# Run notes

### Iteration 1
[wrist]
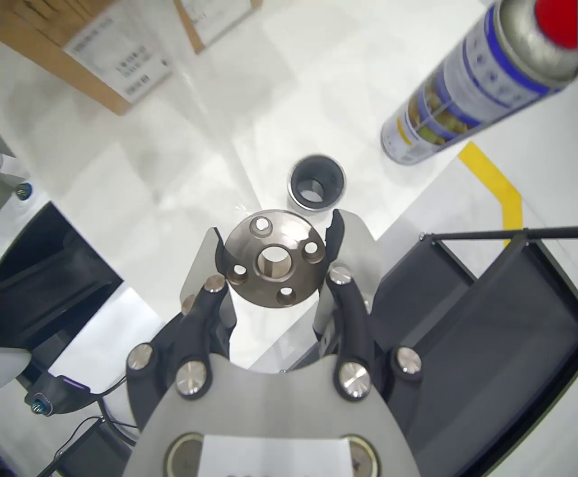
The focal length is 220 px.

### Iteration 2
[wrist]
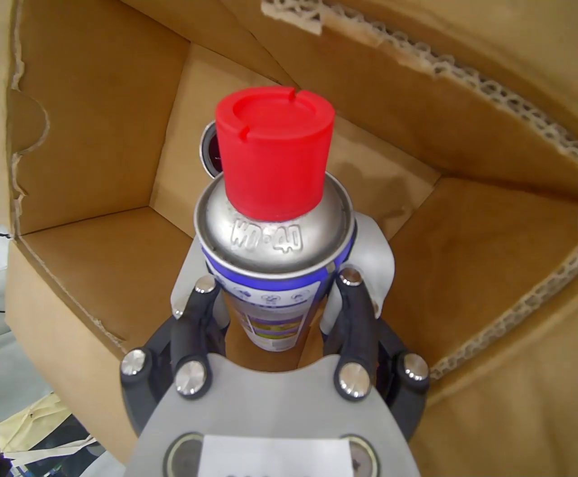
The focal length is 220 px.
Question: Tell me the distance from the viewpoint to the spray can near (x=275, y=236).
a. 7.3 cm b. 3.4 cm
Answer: a.

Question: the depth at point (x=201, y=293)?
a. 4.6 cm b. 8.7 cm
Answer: b.

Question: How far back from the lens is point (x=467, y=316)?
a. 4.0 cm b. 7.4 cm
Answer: b.

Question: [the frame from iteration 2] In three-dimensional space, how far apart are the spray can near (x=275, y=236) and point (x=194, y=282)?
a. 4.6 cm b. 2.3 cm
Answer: a.

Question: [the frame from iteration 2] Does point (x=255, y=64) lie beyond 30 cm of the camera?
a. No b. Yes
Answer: a.

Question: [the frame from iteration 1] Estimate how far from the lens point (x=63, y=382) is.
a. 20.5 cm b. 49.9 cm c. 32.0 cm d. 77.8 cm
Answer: b.

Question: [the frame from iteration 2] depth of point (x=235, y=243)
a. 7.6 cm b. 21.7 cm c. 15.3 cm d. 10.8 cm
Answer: a.

